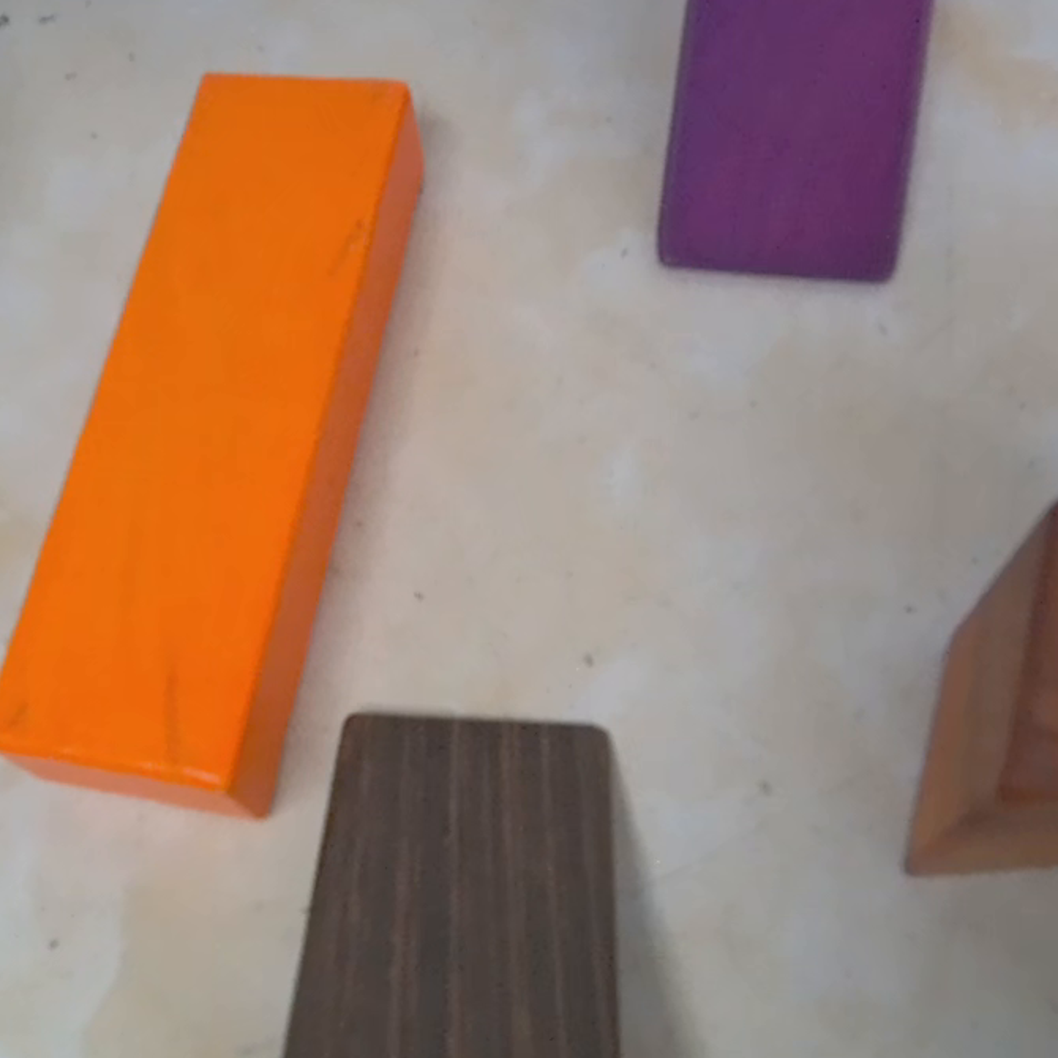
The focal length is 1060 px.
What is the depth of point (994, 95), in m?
0.14
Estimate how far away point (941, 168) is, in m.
0.14
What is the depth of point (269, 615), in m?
0.11
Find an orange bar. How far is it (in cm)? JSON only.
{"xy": [153, 662], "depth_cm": 11.2}
